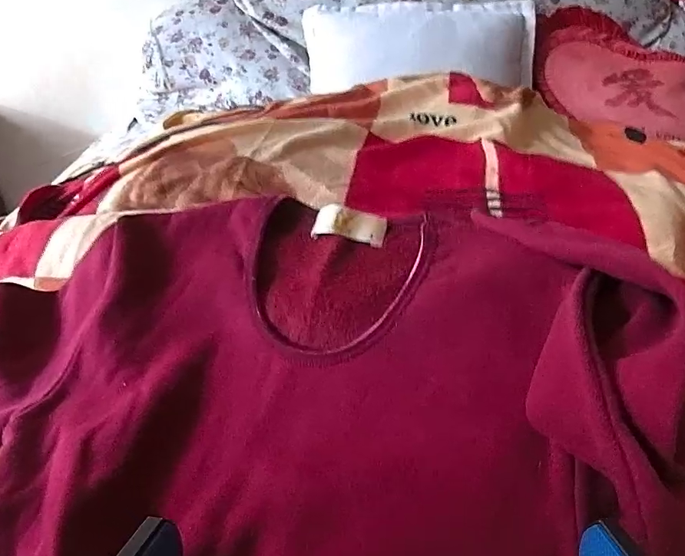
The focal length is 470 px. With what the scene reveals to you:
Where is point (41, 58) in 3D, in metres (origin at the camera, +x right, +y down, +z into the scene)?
(-0.963, -0.777, 1.191)

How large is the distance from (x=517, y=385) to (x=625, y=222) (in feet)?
0.775

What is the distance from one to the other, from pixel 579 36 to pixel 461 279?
774mm

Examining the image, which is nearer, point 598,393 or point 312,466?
point 598,393

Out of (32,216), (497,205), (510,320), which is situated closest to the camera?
(510,320)

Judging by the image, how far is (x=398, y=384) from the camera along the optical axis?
0.735 feet

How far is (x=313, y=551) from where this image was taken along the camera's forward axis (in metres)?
0.172

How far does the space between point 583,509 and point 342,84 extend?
2.428 feet

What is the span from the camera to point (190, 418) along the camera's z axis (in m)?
0.237

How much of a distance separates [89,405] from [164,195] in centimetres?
23.9

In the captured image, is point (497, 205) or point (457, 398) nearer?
point (457, 398)

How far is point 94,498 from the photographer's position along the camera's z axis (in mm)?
189

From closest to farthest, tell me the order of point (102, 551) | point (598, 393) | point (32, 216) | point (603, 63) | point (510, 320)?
point (598, 393) < point (102, 551) < point (510, 320) < point (32, 216) < point (603, 63)

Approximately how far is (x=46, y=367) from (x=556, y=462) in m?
0.319

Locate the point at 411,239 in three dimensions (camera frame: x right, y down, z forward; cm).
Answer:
(3.9, -2.3, 27.2)

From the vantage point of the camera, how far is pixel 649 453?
126mm

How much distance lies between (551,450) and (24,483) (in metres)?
0.278

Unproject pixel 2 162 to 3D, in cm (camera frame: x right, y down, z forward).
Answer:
(-129.4, -52.7, 144.3)

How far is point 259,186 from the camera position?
1.416 ft

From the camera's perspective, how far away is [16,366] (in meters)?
0.272

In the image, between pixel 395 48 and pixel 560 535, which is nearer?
pixel 560 535

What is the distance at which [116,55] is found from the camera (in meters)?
1.199

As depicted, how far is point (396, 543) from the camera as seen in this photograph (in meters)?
0.169
